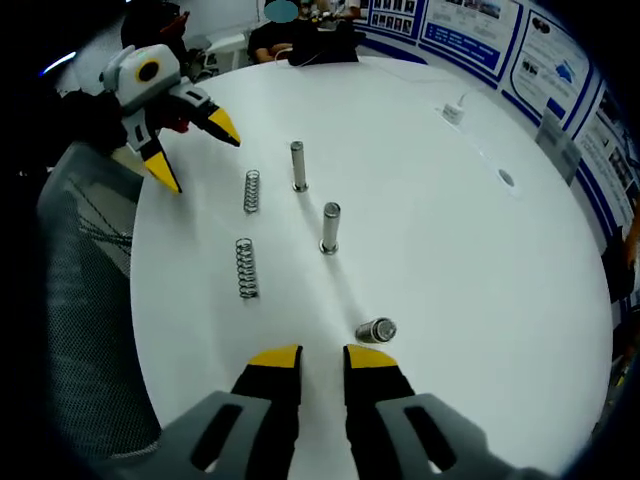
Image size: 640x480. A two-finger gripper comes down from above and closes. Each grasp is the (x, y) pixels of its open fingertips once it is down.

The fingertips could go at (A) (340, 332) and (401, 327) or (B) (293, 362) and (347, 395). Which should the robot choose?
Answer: A

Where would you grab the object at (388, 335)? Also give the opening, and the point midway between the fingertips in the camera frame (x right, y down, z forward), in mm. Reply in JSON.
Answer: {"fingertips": [[367, 307], [376, 357]], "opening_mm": 36, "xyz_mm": [33, 58, 134]}

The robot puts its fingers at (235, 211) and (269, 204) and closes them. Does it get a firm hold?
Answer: No

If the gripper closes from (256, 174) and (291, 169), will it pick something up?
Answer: No

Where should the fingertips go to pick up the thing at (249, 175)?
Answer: [[241, 192], [264, 188]]

